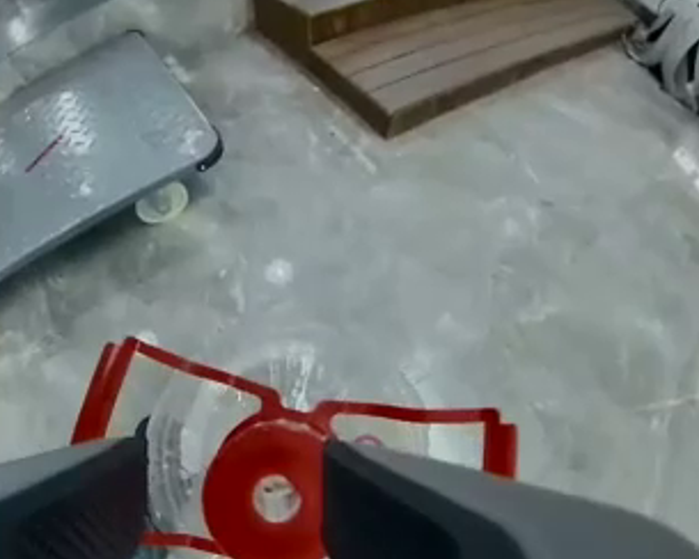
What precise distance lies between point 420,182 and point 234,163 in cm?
43.8

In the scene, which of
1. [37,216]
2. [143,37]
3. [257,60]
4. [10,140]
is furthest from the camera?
[257,60]

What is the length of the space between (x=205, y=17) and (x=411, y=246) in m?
0.943

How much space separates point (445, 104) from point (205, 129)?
610 mm

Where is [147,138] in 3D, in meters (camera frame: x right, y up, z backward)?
(-0.391, 0.294, -0.586)

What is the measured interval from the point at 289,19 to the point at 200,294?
2.730 feet

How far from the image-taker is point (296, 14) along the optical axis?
824 mm

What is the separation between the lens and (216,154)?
58.4 cm

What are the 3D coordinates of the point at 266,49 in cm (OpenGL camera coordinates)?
(-22.6, 75.9, -99.3)

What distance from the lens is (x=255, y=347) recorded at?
2.031 ft

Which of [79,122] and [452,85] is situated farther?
[452,85]

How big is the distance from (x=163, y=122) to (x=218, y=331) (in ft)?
1.486

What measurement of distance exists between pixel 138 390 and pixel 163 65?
787 mm

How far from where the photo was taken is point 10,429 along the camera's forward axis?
1.508ft

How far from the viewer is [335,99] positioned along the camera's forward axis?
2.933ft

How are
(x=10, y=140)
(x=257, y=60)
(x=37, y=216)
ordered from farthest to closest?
(x=257, y=60), (x=10, y=140), (x=37, y=216)

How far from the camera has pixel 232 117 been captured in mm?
855

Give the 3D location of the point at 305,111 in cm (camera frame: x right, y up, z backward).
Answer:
(-9.7, 44.8, -87.1)

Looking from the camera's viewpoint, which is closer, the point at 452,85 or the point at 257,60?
the point at 452,85

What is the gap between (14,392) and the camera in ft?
1.614

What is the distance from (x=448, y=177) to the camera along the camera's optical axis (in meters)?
0.804

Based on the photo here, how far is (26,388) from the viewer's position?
503 mm
